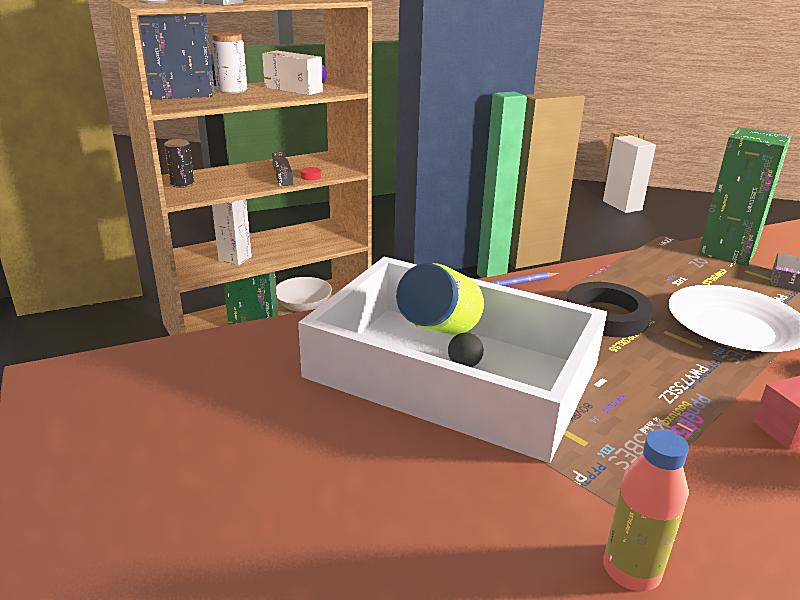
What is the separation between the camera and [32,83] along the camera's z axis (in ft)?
6.237

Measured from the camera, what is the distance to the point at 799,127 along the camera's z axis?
317.7cm

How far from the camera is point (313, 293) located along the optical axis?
231.2 cm

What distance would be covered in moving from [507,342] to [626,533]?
0.359m

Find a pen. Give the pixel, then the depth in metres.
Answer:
[524, 279], 1.005 metres

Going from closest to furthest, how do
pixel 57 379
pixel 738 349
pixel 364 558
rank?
pixel 364 558
pixel 57 379
pixel 738 349

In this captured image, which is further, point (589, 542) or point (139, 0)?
point (139, 0)

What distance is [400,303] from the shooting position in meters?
0.733

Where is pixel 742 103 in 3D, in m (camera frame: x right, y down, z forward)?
(1.637, -0.939, 3.188)

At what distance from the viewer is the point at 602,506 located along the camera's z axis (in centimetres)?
61.9

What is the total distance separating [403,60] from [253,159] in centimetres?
96.5

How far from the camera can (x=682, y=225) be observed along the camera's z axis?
9.869 ft

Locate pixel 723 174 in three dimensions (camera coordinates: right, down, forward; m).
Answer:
(0.508, -0.197, 1.048)

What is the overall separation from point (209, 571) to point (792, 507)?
1.736ft

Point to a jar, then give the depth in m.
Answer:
[439,299], 0.716 m

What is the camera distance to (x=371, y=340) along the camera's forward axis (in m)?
0.720

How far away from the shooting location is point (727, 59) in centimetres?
311.8

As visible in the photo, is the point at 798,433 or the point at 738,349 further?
the point at 738,349

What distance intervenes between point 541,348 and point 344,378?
25.5 cm
